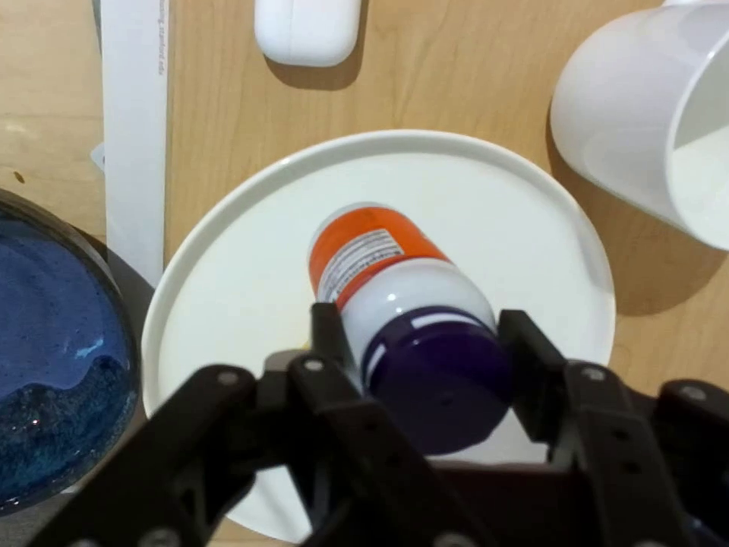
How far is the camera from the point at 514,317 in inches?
6.39

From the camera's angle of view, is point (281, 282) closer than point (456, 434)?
No

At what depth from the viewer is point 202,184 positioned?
0.265 m

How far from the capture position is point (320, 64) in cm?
24.2

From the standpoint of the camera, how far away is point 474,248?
0.969 ft

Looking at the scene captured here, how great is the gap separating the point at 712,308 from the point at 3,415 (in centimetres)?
42.4

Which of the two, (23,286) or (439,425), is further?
(23,286)

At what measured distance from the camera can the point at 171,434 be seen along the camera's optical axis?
9.6 cm

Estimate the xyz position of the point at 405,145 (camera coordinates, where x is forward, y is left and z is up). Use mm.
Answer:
(261, -19, 60)

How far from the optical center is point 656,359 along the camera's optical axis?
1.167ft

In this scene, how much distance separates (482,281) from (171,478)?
0.788 feet

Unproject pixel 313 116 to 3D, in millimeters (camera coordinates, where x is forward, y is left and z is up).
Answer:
(263, 24, 74)

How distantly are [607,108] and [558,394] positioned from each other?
13.8cm

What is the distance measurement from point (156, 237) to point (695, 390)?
261 mm

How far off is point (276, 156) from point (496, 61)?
113mm

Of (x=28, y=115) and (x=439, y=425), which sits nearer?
(x=439, y=425)

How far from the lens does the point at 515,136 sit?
285mm

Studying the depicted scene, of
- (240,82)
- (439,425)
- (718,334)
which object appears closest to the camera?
(439,425)

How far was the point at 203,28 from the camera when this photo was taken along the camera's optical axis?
240mm

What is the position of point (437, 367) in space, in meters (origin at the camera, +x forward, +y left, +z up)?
(0.141, -0.018, -0.024)

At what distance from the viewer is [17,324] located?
300 millimetres

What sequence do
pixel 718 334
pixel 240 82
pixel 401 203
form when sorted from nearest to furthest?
pixel 240 82, pixel 401 203, pixel 718 334

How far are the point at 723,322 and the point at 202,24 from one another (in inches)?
13.29
